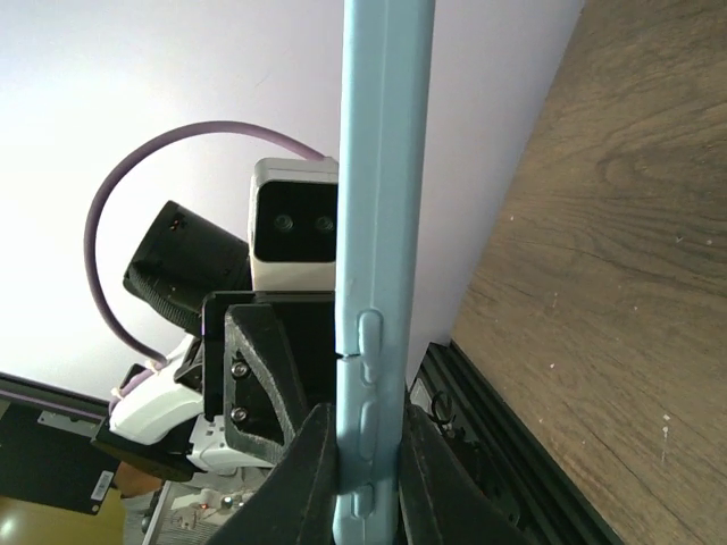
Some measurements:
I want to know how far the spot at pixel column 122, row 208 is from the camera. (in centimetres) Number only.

69.9

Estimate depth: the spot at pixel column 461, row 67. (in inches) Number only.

27.6

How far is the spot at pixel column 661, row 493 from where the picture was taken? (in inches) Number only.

11.4

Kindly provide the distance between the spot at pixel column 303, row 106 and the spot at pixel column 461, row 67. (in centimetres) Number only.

25.8

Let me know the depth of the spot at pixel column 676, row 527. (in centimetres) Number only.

27.5

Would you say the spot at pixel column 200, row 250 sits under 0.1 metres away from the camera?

No

